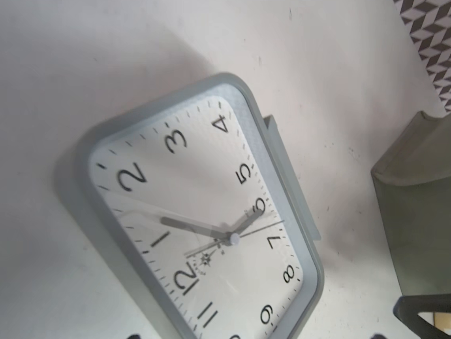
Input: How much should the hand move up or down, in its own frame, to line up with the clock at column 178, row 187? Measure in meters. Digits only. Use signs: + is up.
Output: 0.025
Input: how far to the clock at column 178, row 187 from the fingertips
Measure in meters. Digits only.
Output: 0.068
